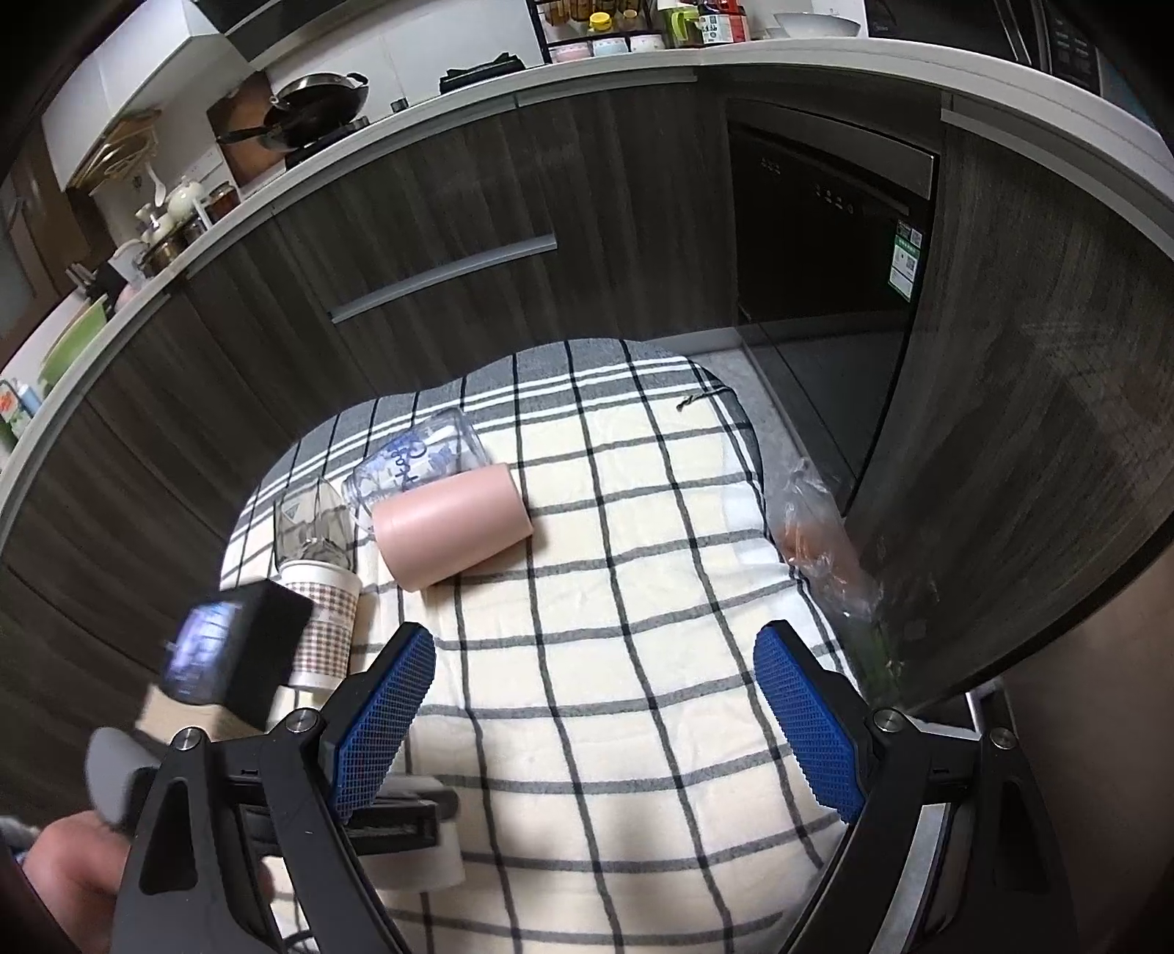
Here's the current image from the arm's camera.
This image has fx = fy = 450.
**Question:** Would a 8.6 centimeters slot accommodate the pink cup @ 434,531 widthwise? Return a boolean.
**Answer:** true

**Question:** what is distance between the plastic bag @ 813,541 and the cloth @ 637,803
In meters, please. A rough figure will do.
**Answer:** 0.56 meters

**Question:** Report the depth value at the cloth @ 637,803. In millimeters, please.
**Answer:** 224 millimeters

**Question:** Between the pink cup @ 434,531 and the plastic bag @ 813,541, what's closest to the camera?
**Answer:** the pink cup

